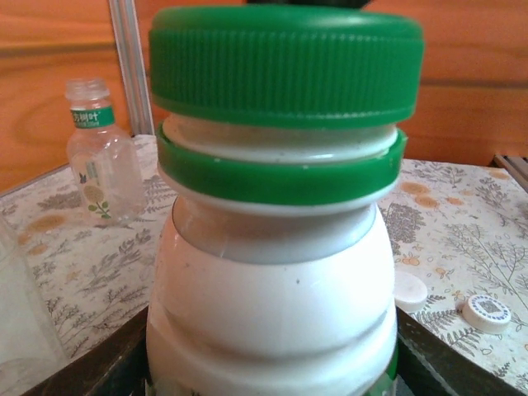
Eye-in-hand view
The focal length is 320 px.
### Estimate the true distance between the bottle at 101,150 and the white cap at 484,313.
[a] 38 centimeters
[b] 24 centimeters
[a]

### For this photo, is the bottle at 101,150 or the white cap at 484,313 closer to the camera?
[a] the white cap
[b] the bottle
[a]

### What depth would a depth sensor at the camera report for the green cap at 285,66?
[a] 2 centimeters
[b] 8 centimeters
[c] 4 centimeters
[c]

